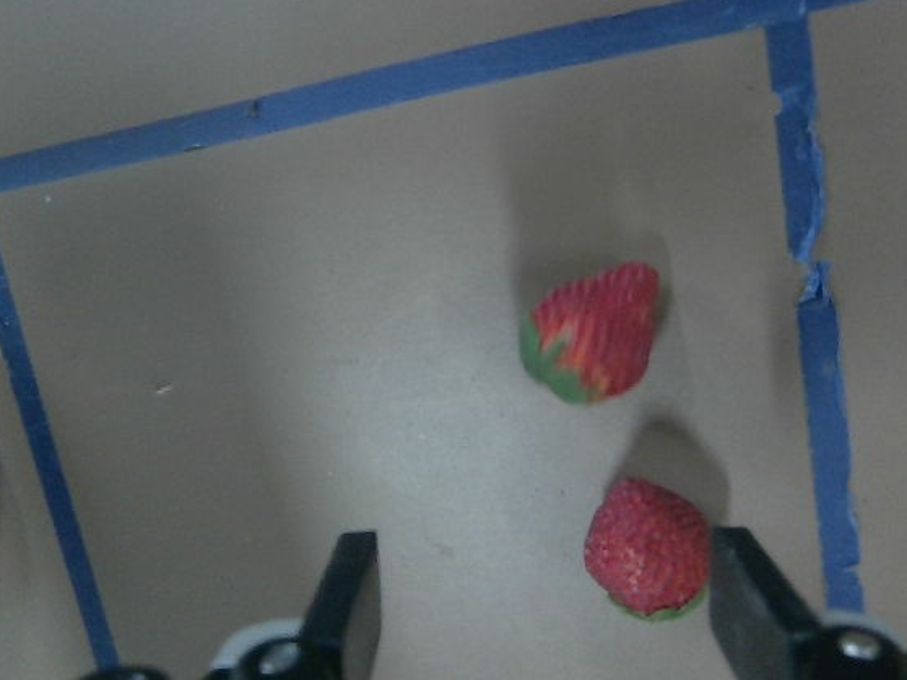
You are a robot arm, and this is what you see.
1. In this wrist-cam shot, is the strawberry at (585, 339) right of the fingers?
Yes
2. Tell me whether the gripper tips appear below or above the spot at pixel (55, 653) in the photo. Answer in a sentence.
The gripper tips appear above the spot at pixel (55, 653) in the photo.
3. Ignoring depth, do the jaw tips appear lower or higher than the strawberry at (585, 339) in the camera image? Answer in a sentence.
The jaw tips are lower in the camera image.
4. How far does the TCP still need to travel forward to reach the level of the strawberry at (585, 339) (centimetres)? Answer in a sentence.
The fingertips would draw even with the strawberry at (585, 339) after a forward move of 3.0 cm.
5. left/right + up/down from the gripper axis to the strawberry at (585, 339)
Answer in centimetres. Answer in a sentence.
The alignment correction needed for the strawberry at (585, 339) in the gripper frame is 1.2 cm right and 4.3 cm up.
